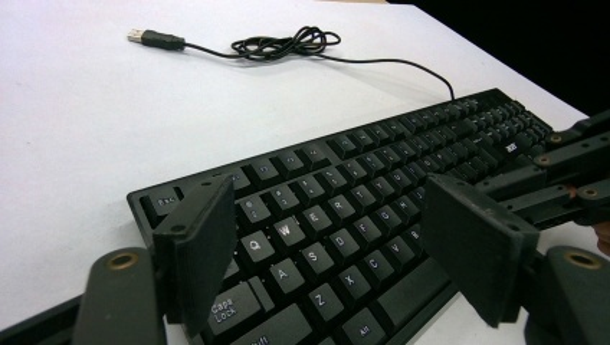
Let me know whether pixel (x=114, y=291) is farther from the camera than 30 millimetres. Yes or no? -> Yes.
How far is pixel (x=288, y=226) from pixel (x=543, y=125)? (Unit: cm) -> About 34.9 centimetres, straight-line.
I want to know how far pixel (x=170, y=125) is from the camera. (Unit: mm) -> Depth: 216 millimetres.
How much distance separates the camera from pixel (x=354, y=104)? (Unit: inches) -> It's about 12.0 inches away.
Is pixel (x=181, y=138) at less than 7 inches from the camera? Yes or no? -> No.
